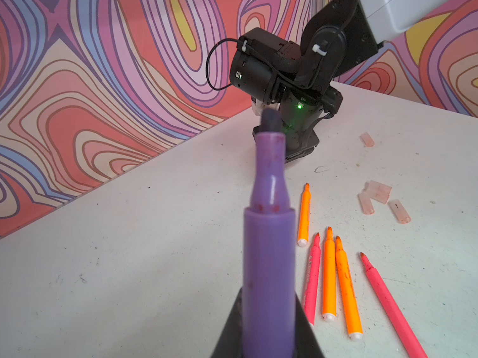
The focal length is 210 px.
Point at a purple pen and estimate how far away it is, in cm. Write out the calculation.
Location: (275, 352)
Endpoints: (243, 240), (294, 241)
Apparent size = √((294 − 243)² + (241 − 240)²) = 51 px
Physical size ≈ 1.4 cm
Distance = focal length × physical size ÷ apparent size = 210 × 1.4 ÷ 51 = 5.8 cm
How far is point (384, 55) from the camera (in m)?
0.64
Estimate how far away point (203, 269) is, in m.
0.32
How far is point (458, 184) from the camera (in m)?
0.37
